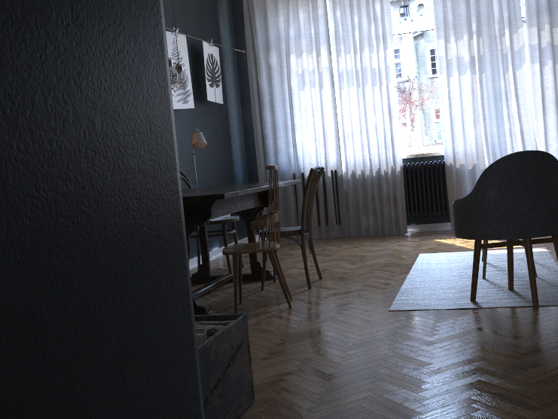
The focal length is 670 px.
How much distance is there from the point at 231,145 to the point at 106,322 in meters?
5.91

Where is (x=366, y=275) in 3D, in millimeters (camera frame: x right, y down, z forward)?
(632, 476, 4802)

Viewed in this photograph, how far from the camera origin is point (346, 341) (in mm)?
3117

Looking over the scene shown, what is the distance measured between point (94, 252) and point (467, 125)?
19.2 feet

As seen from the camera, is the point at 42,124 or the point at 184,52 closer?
the point at 42,124

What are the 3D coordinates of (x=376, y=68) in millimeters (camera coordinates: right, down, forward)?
(1025, -1477, 6926)

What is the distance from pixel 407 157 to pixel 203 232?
281 cm

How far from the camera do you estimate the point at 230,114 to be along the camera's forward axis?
7.27 m

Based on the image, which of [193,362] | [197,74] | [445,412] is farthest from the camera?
[197,74]

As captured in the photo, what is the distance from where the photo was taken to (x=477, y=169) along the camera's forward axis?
6729mm

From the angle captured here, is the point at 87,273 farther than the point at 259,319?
No

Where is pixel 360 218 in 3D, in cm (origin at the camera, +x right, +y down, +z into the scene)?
(87, 9, 708)

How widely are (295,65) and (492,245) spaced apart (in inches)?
162

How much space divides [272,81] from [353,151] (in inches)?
46.9

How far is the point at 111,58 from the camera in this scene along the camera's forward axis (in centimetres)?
151

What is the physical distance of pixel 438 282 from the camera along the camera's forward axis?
425 cm

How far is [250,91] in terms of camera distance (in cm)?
733

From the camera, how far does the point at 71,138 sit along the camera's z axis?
4.41 ft

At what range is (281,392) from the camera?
8.27 ft

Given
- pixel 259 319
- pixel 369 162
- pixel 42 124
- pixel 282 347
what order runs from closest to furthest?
1. pixel 42 124
2. pixel 282 347
3. pixel 259 319
4. pixel 369 162

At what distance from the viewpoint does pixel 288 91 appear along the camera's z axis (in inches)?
284

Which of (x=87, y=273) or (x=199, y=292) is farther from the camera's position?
(x=199, y=292)

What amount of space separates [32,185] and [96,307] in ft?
0.99
